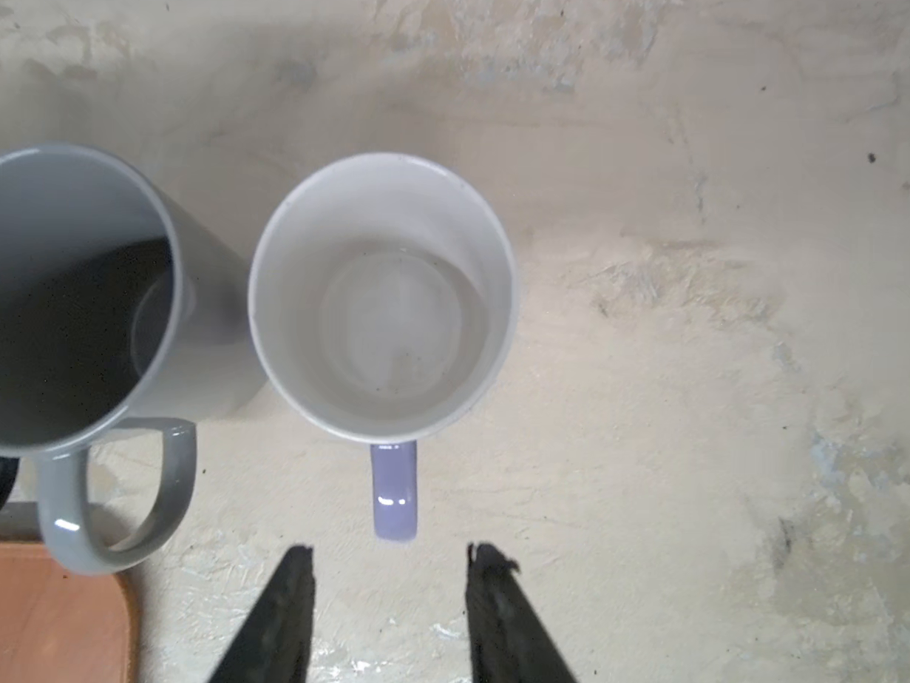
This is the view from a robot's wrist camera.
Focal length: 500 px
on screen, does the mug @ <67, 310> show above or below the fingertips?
Above
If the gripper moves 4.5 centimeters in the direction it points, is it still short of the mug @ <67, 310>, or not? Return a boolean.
True
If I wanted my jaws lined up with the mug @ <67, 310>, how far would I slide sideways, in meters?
Left by 0.123 meters
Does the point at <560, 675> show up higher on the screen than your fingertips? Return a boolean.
False
